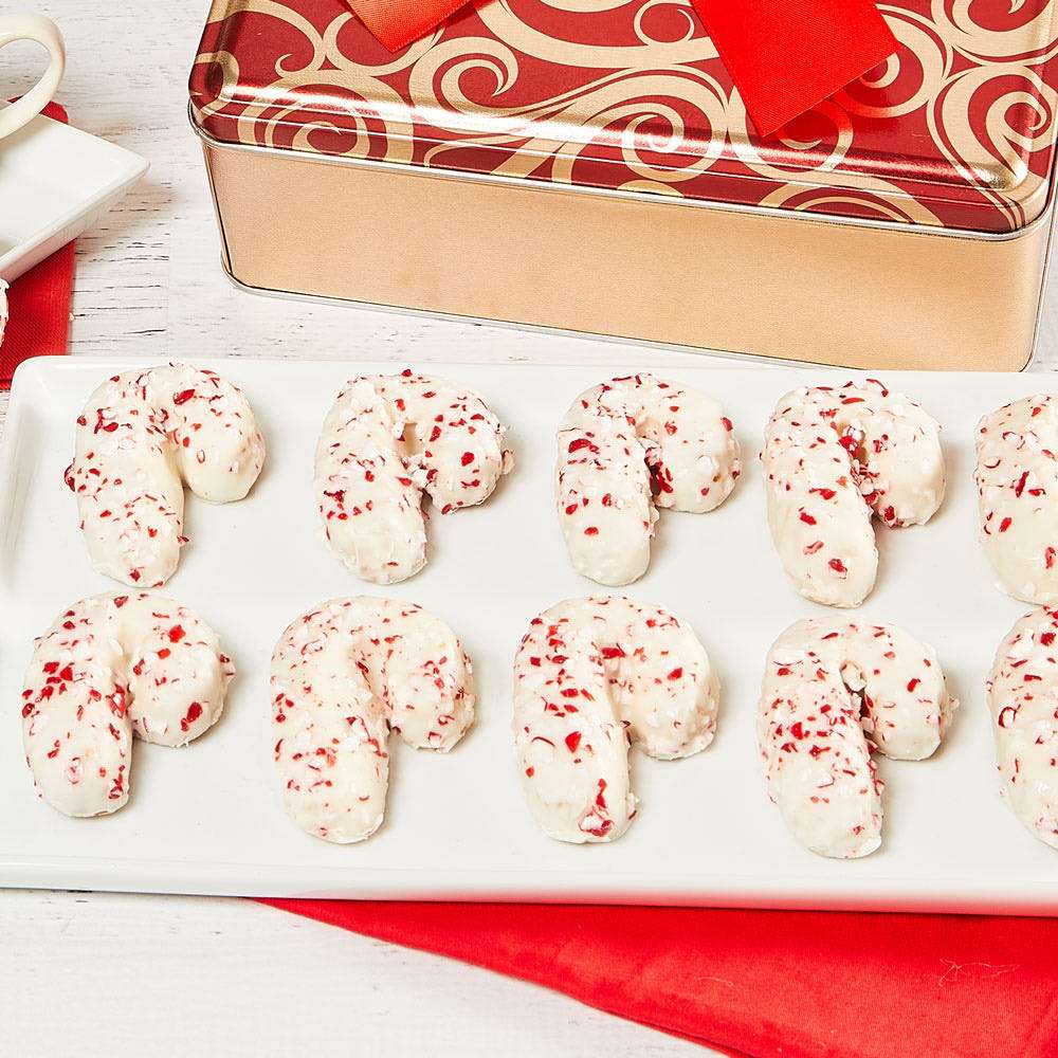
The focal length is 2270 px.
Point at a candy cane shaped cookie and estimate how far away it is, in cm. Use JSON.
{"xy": [604, 708], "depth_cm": 53.3}
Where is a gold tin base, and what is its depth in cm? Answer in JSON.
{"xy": [632, 265], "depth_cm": 61.8}
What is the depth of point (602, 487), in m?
0.562
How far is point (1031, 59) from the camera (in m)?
0.601
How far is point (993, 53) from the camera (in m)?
0.601
